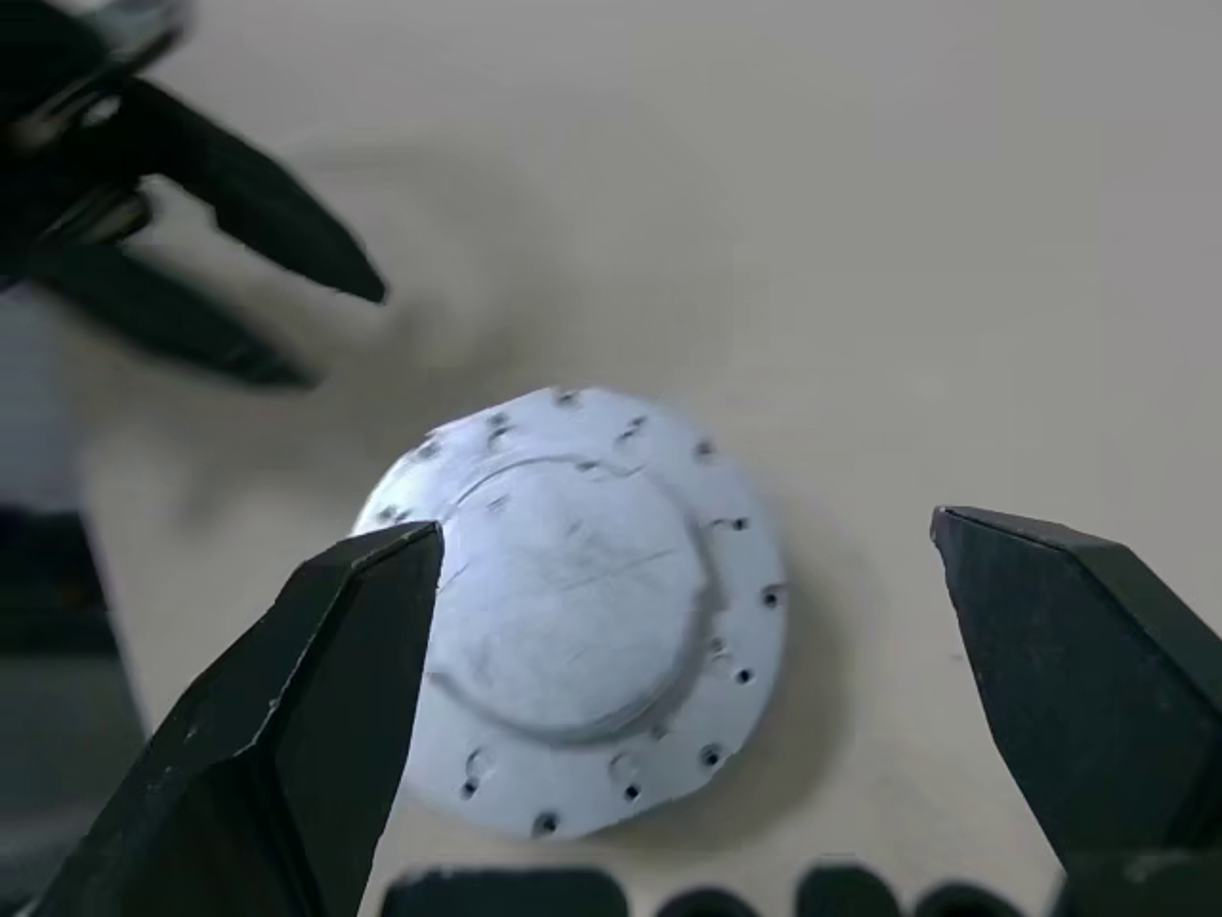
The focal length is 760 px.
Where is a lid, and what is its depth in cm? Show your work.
Location: (573, 612)
Endpoints: (536, 390), (625, 818)
Size in pixels = √((625 − 536)² + (818 − 390)²) = 437 px
Actual size ≈ 9.2 cm
Distance from the camera = focal length × actual size ÷ size in pixels = 760 × 9.2 ÷ 437 = 16.0 cm
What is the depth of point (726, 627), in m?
0.15
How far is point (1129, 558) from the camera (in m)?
0.07
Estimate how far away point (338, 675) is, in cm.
6.8
